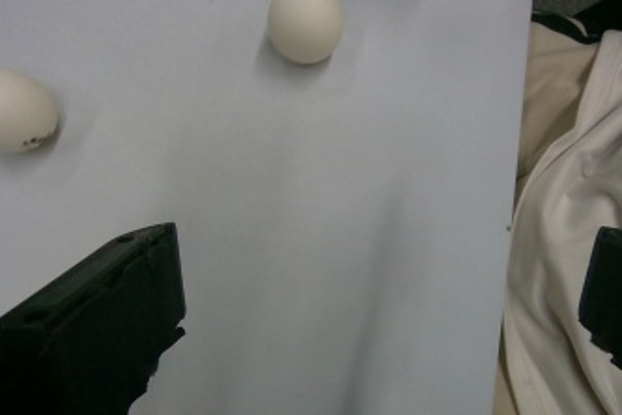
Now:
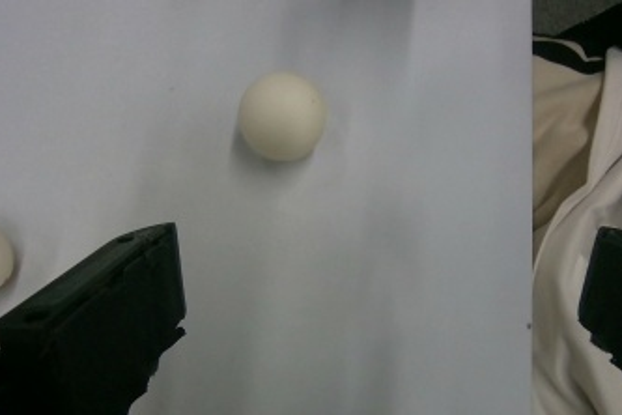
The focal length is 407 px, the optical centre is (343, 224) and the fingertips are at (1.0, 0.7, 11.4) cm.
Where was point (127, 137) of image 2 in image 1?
[167, 34]
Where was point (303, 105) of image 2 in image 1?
[325, 7]
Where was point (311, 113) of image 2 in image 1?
[330, 16]
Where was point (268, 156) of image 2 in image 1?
[288, 56]
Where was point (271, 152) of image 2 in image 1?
[292, 52]
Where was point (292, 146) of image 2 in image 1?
[311, 48]
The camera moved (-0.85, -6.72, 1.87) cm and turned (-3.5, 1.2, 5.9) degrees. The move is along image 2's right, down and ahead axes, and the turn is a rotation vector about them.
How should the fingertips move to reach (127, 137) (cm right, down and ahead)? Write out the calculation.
Same point in image 1: (167, 34)
Lens distortion: small
Corrected for the turn = (167, 34) rotated by (3.5, -1.2, -5.9) degrees = (131, 21)
Shift in y = 21 - 137 = -116 px
Pixels from centre = 21 - 224 = -203 px
Depth = (focal length × move down - pixels from centre × move ahead) / shift = (407 × (-6.72) - (-203) × 1.87) / (-116) = (-2735.04 - (-379.61)) / (-116) = -2355.43 / (-116) = 20.3 cm
Right of the camera = (x - centre x) × depth / focal length = (127 - 343) × 20.3 / 407 = -10.8 cm
Down from the camera = (y - centre y) × depth / focal length = (137 - 224) × 20.3 / 407 = -4.3 cm
From the fingertips = (right, down, depth) - fingertips = (-10.8, -4.3, 20.3) - (1.0, 0.7, 11.4) = (-11.8, -5.0, 8.9) cm
Would closing now pinch that exact spot? no
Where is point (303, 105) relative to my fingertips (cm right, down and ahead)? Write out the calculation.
Same point in image 1: (325, 7)
Lens distortion: small
Corrected for the turn = (325, 7) rotated by (3.5, -1.2, -5.9) degrees = (291, -23)
Shift in y = -23 - 105 = -128 px
Pixels from centre = -23 - 224 = -247 px
Depth = (focal length × move down - pixels from centre × move ahead) / shift = (407 × (-6.72) - (-247) × 1.87) / (-128) = (-2735.04 - (-461.89)) / (-128) = -2273.15 / (-128) = 17.8 cm
Right of the camera = (x - centre x) × depth / focal length = (303 - 343) × 17.8 / 407 = -1.7 cm
Down from the camera = (y - centre y) × depth / focal length = (105 - 224) × 17.8 / 407 = -5.2 cm
From the fingertips = (right, down, depth) - fingertips = (-1.7, -5.2, 17.8) - (1.0, 0.7, 11.4) = (-2.7, -5.9, 6.4) cm
Would closing now pinch that exact spot? no
